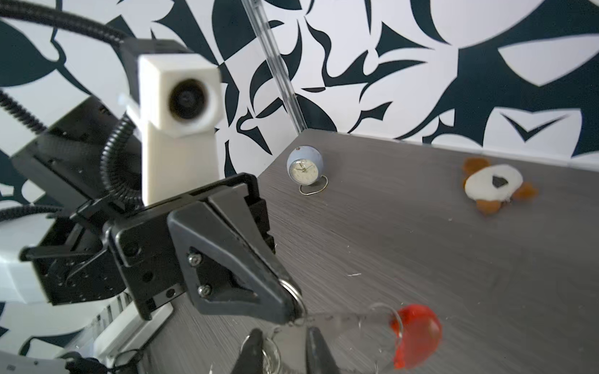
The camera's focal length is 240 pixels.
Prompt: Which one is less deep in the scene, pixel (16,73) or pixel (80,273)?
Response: pixel (80,273)

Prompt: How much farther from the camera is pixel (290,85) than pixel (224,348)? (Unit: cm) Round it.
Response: 40 cm

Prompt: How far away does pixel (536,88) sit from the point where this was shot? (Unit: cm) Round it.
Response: 43 cm

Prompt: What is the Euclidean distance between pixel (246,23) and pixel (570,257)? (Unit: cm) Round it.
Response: 81 cm

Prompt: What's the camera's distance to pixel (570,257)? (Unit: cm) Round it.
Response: 33 cm

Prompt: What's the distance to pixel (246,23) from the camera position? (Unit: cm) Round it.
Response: 70 cm

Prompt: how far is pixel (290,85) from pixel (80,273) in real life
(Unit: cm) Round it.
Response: 74 cm

